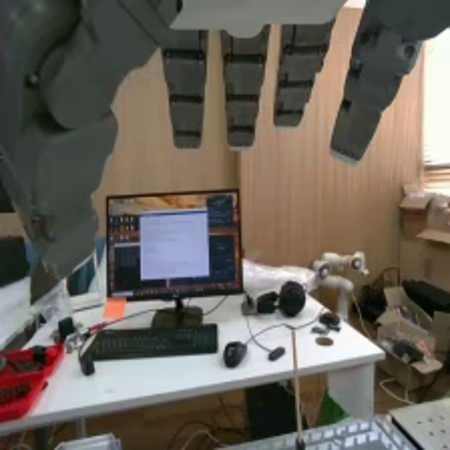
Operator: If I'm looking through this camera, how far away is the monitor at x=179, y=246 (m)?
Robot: It's about 1.103 m away.
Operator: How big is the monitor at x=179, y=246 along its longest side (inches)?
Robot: It comes to about 20.7 in.
